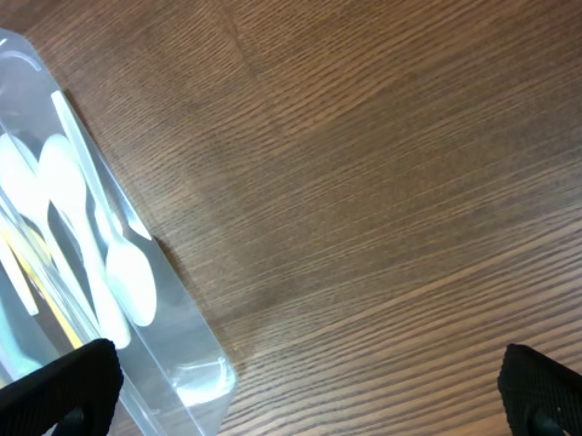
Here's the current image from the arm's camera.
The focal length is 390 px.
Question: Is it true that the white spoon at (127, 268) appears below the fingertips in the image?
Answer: No

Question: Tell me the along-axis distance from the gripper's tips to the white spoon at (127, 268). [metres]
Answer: 0.166m

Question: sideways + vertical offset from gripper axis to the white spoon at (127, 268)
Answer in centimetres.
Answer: Left by 13.0cm, down by 7.9cm

